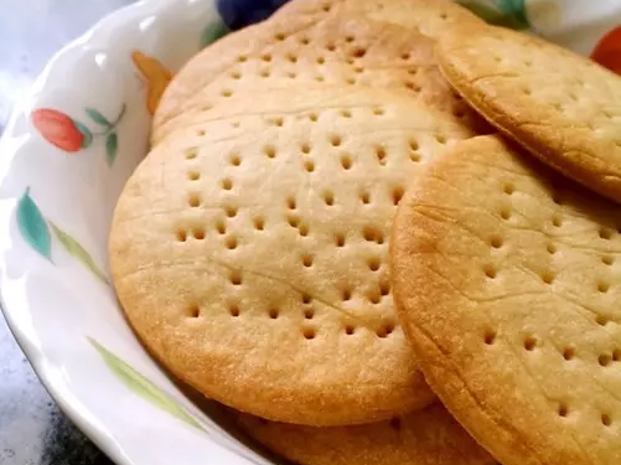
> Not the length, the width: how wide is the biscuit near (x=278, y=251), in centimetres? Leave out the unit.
6.2
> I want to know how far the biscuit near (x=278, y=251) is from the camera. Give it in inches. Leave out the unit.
10.1
